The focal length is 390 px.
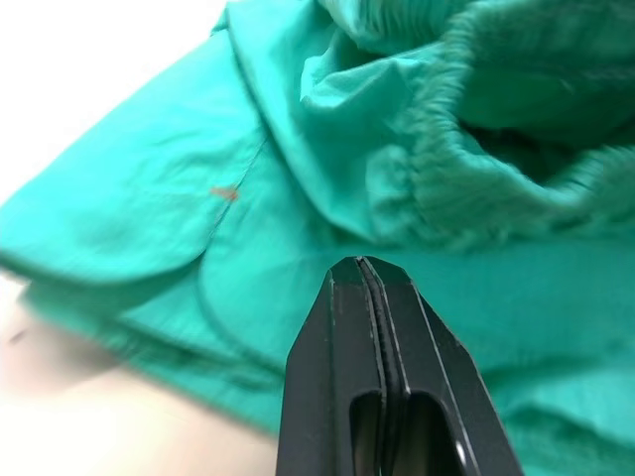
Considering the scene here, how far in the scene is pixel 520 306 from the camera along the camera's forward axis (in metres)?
0.09

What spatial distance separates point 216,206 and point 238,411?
59 mm

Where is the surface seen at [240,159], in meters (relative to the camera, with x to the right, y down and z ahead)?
(-0.025, -0.025, 0.128)

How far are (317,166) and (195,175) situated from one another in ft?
0.13

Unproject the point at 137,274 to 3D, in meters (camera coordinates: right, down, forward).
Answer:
(-0.048, 0.010, 0.105)

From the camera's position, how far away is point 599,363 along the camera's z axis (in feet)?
0.29

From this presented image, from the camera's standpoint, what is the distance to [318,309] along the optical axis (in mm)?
71

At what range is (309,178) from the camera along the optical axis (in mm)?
116

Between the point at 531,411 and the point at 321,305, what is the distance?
0.05 m

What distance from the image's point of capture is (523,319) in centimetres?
9.1

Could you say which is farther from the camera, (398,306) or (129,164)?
(129,164)

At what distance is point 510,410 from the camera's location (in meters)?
0.09

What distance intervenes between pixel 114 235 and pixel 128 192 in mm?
14

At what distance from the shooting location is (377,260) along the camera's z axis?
83mm

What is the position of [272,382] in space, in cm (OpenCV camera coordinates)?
(-1.2, 3.8, 10.2)

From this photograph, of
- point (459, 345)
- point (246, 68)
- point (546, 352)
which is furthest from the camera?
point (246, 68)

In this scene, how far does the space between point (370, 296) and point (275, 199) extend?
0.201 feet

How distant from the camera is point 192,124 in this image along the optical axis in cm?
13.1

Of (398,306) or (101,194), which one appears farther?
(101,194)

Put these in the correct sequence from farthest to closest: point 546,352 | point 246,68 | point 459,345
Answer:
point 246,68, point 546,352, point 459,345

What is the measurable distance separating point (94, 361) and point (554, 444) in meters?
0.12

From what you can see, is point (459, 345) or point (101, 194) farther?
point (101, 194)

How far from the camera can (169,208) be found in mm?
115
